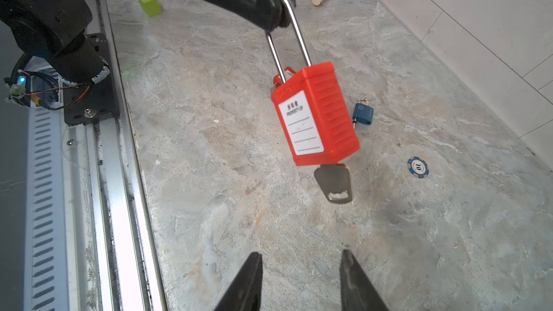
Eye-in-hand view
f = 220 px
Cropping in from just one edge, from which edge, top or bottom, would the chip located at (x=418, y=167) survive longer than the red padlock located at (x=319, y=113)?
top
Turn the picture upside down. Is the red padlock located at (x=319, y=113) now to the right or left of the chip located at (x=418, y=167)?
right
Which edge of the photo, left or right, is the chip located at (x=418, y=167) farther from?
left
